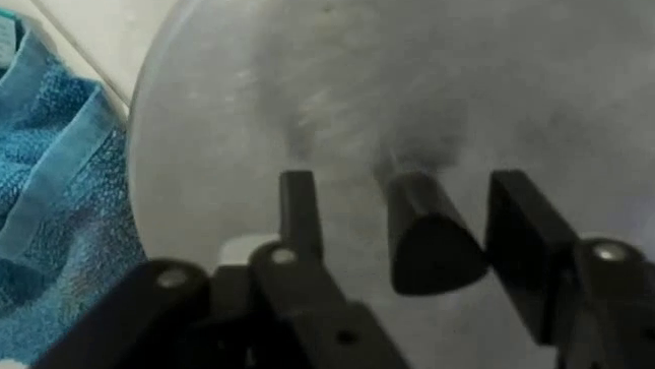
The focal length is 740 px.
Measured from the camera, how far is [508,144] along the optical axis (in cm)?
19.6

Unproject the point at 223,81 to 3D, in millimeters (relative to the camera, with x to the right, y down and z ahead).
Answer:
(-27, -26, 188)

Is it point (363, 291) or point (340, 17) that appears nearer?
point (340, 17)

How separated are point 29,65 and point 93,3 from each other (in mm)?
34

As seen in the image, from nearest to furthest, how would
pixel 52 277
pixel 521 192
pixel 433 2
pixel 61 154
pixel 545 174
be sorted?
pixel 521 192 → pixel 433 2 → pixel 545 174 → pixel 61 154 → pixel 52 277

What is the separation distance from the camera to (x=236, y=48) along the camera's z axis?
7.27 inches

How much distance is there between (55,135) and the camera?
0.902 ft

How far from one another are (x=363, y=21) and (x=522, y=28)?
0.039 metres

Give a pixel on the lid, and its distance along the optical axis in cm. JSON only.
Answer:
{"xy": [480, 31], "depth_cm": 18.4}

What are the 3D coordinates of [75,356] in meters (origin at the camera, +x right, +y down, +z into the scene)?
(-0.034, 0.023, 0.100)

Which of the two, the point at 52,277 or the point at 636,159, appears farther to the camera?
the point at 52,277

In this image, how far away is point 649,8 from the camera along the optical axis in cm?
18.6

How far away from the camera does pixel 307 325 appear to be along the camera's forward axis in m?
0.101

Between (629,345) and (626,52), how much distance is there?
0.360ft

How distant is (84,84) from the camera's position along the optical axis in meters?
0.283

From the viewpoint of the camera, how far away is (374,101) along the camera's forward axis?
188 mm

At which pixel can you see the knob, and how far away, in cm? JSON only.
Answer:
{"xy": [436, 250], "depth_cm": 17.5}

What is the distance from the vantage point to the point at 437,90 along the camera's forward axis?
0.617ft

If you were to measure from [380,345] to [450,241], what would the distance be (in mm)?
78
